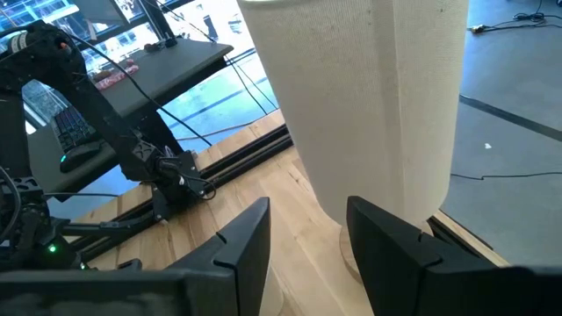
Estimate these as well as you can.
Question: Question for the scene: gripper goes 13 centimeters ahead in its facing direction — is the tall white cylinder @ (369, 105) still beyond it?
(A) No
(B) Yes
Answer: (A)

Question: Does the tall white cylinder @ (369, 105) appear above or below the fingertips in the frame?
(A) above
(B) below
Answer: (A)

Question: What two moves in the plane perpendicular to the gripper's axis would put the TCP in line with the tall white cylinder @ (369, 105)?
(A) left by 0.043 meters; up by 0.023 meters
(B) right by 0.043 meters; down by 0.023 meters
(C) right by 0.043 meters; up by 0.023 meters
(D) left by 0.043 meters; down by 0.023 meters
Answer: (C)

